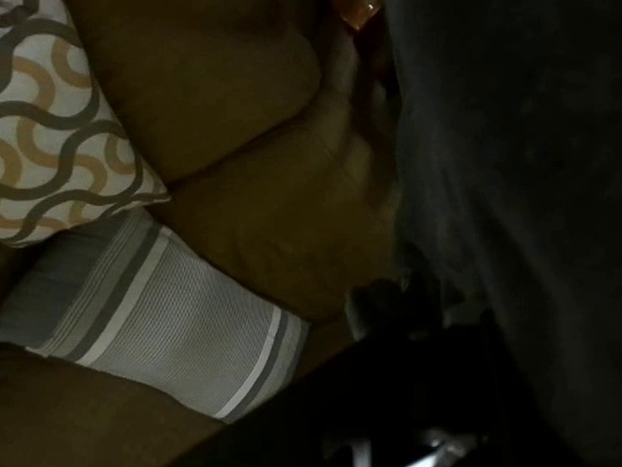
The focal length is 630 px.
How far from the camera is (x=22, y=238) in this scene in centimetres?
111.0

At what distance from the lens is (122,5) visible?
0.99 metres

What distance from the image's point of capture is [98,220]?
1.24 metres

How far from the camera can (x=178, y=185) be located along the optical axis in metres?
1.25

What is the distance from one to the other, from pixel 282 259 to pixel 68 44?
0.59m

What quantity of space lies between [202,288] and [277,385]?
0.29 meters

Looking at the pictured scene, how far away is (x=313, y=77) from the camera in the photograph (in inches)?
44.04

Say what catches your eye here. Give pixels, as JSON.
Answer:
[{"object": "robe", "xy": [606, 170]}]

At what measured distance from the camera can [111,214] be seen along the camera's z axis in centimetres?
117.4

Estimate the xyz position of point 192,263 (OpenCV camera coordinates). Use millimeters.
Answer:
(-242, 62, 1370)

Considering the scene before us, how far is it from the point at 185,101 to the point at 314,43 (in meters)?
0.27

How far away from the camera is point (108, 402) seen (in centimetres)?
130.4

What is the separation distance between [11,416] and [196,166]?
564 millimetres

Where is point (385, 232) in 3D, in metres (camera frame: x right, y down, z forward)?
(0.153, -0.003, 1.280)

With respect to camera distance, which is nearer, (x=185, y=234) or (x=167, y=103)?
(x=167, y=103)

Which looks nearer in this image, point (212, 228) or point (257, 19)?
point (257, 19)

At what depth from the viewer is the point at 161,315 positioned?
1305 mm

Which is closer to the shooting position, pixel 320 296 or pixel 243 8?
pixel 243 8
